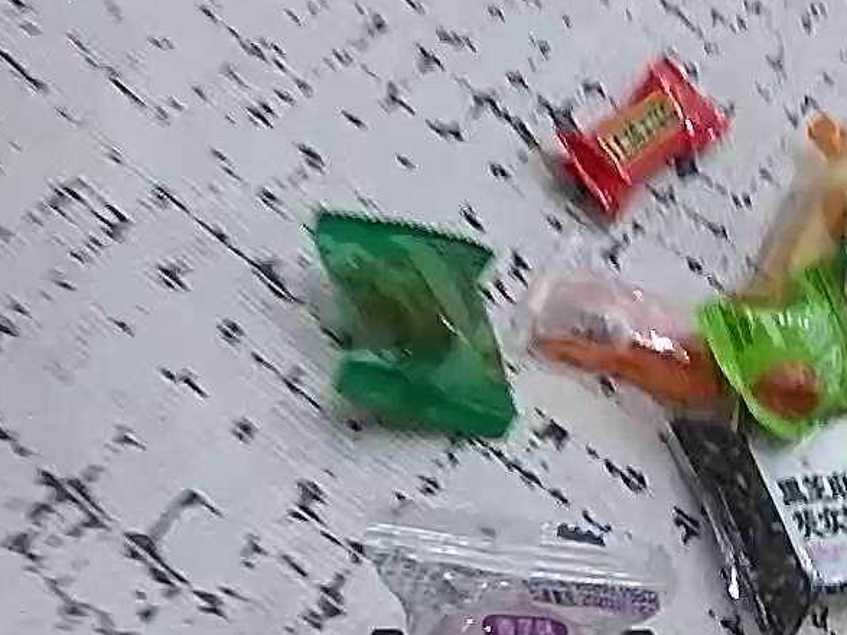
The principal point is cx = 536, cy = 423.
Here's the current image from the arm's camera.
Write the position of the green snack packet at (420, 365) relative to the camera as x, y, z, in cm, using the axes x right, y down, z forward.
[-2.2, -0.8, 25.8]
